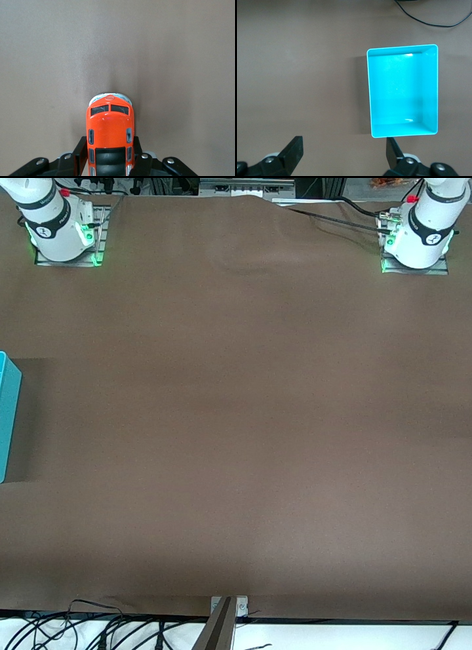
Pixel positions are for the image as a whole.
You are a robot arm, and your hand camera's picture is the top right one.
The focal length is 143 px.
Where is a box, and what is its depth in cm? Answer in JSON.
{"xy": [403, 90], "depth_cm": 59.6}
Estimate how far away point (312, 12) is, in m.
0.57
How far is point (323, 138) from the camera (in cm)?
63.1
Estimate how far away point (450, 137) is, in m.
0.61
